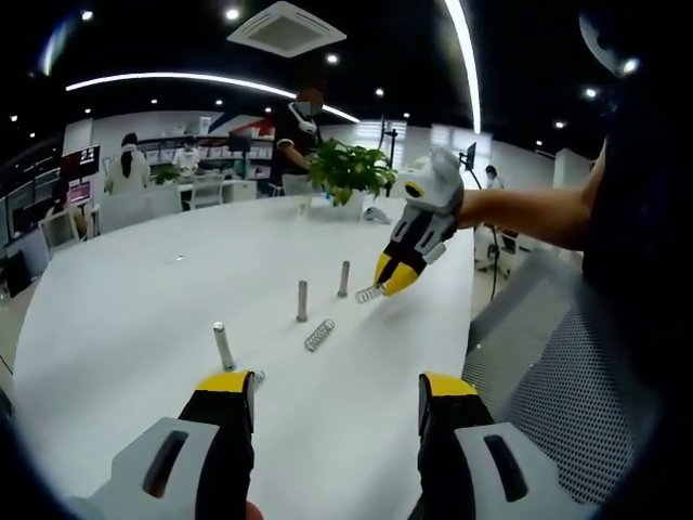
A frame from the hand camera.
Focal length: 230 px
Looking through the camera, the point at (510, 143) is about 3.26 metres away.
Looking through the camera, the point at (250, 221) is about 0.79 metres away.
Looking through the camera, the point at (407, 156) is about 4.43 metres away.
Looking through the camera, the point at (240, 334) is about 0.26 metres away.
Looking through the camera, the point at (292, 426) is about 0.16 metres away.
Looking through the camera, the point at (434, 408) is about 0.07 metres away.
